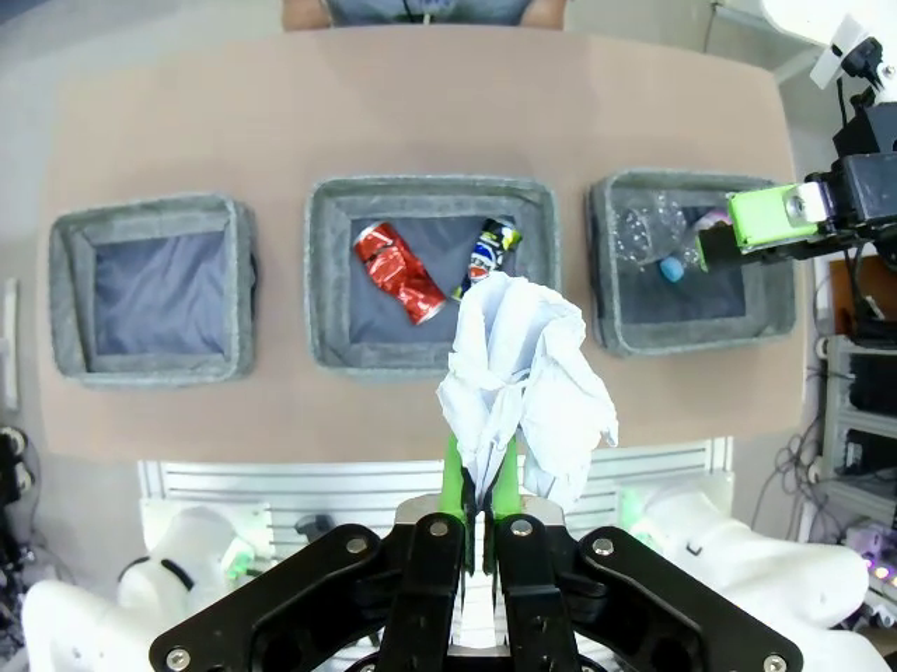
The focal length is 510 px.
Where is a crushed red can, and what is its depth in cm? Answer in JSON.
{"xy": [397, 272], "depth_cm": 58.6}
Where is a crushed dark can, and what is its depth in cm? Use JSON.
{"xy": [499, 237], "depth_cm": 58.7}
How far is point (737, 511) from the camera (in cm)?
162.9
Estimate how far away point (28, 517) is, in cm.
143.4
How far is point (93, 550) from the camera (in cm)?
146.5
